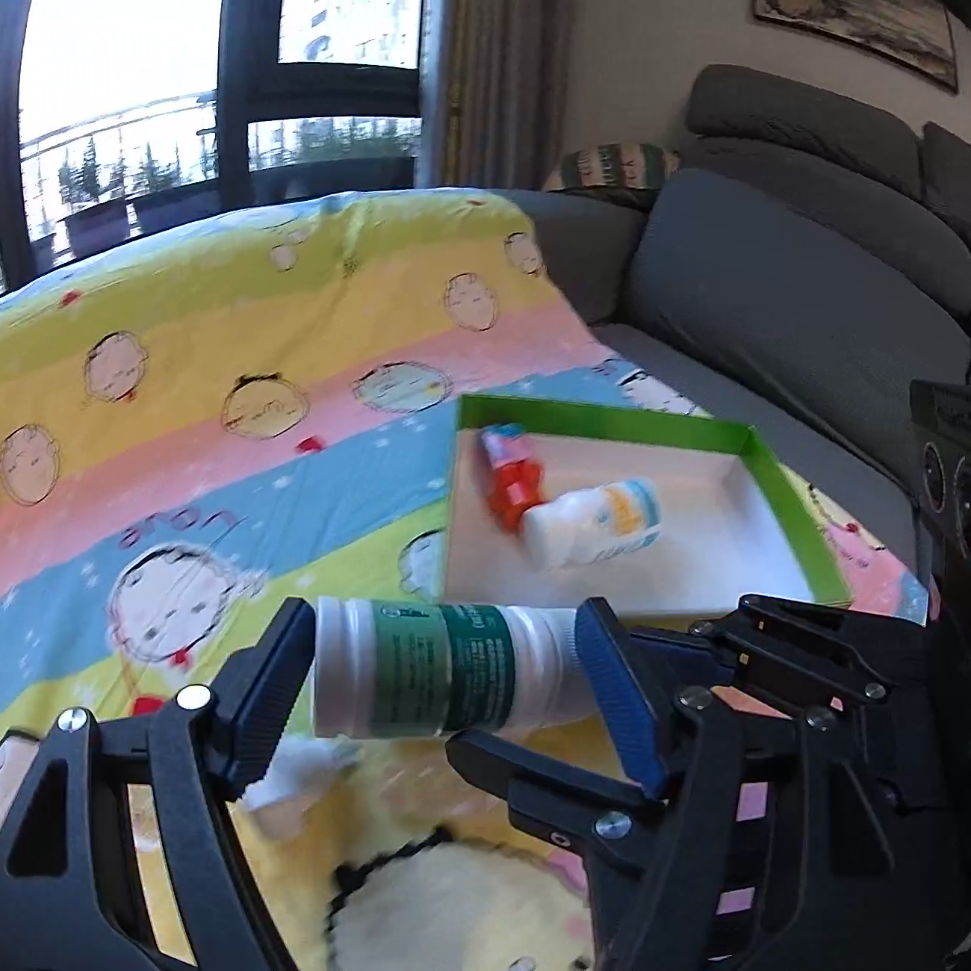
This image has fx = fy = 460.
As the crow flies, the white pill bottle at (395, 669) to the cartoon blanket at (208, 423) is 0.440 m.
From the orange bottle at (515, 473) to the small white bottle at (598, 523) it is 0.070 m.
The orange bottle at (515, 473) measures 0.041 m across.
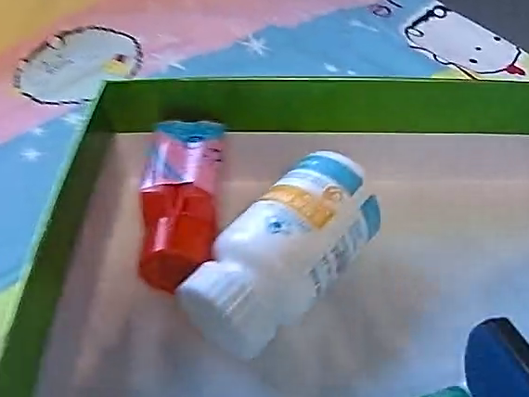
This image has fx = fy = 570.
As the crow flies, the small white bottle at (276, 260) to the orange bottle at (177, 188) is 0.059 m.
